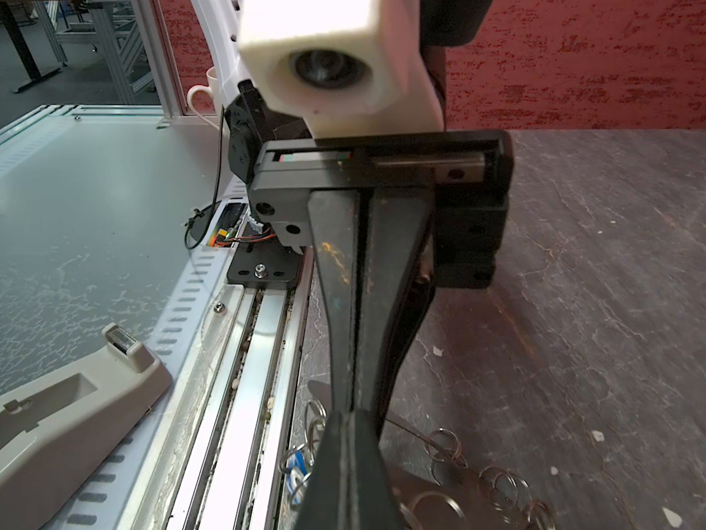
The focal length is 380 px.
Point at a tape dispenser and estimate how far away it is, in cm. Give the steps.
Pixel: (43, 430)
Edges: (10, 391), (94, 471)
Size in pixels = √((94 − 10)² + (471 − 391)²) = 116 px
True size ≈ 7.0 cm
Distance = focal length × true size ÷ size in pixels = 380 × 7.0 ÷ 116 = 22.9 cm
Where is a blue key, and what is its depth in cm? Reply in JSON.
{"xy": [296, 467], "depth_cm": 24.9}
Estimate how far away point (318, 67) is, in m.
0.091
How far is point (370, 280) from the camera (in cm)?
12.5
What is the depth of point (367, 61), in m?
0.084
